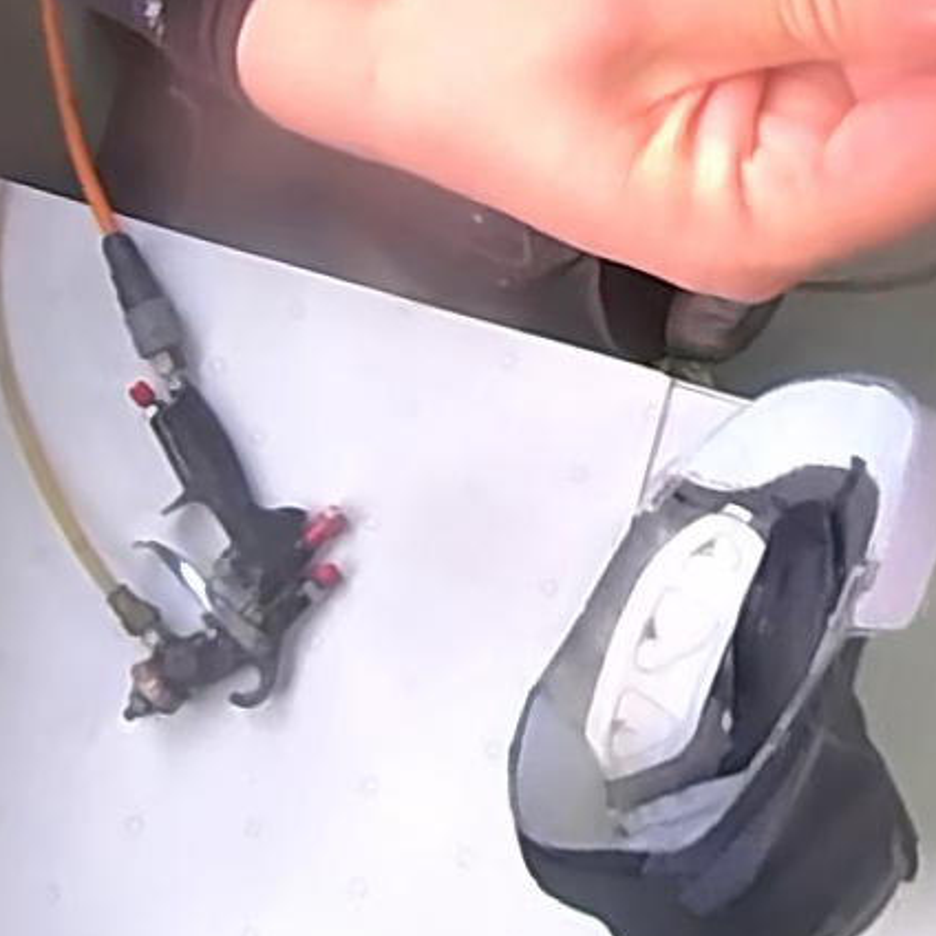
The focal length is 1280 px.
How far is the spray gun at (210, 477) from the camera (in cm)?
69.4
